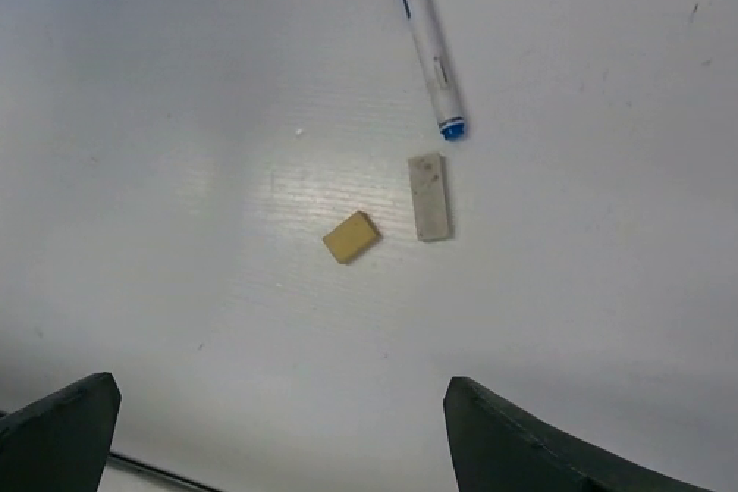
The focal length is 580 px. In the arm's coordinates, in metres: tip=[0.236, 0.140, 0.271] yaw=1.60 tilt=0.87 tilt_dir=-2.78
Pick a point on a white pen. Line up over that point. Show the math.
White pen: pixel (426, 31)
Going straight down, the gripper lands at: (435, 320)
Offset right in the picture: about -0.005 m
Offset up in the picture: about 0.182 m
Picture right, in the arm's axes = (cos(yaw), sin(yaw)) = (cos(1.60), sin(1.60)) = (-0.029, 1.000)
Picture up, in the arm's axes = (-sin(yaw), cos(yaw)) = (-1.000, -0.029)
Move = offset right * picture right + offset up * picture up = -0.005 * (-0.029, 1.000) + 0.182 * (-1.000, -0.029) = (-0.182, -0.010) m
Goal = tip + move = (0.236, 0.140) + (-0.182, -0.010) = (0.054, 0.130) m
Distance to move = sqrt((-0.182)^2 + (-0.010)^2) = 0.182 m
Lined up to begin with (within 0.02 m)? 0.182 >= 0.02, so no
